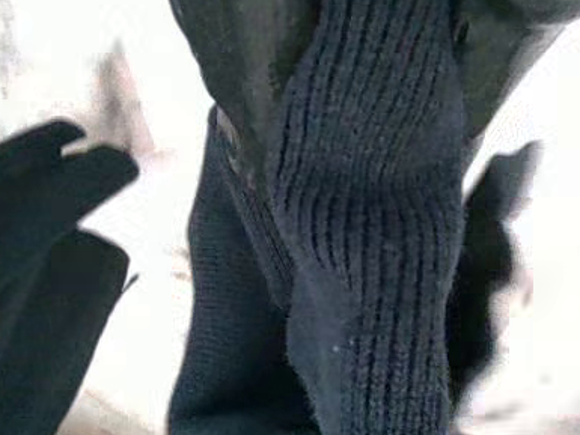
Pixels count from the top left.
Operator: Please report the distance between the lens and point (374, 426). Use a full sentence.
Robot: The distance between the lens and point (374, 426) is 6 centimeters.
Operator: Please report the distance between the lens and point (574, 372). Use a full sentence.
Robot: The distance between the lens and point (574, 372) is 101 centimeters.
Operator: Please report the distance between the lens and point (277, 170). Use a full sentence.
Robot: The distance between the lens and point (277, 170) is 6 centimeters.
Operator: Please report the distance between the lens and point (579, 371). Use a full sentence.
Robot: The distance between the lens and point (579, 371) is 101 centimeters.
